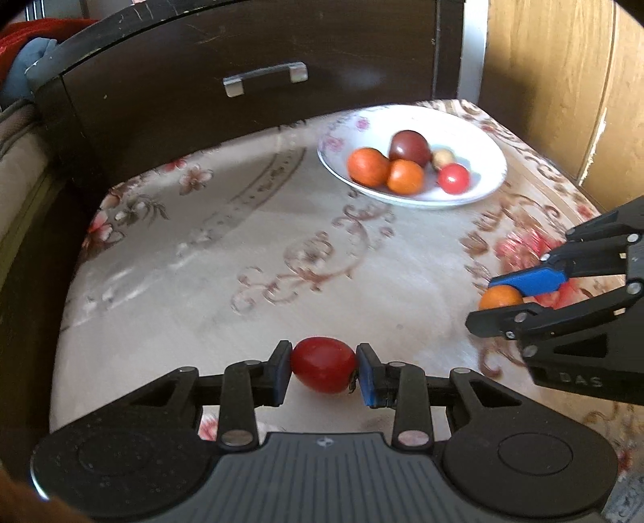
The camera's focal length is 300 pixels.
Would the small red tomato at [325, 364] need a longer hook than the metal handle to pull it in to the camera?
(A) no
(B) yes
(A) no

If the arm drove the camera straight at either of the metal handle or the small red tomato at [325, 364] at the same speed, which would leave less time to stop before impact?
(A) the small red tomato
(B) the metal handle
(A) the small red tomato

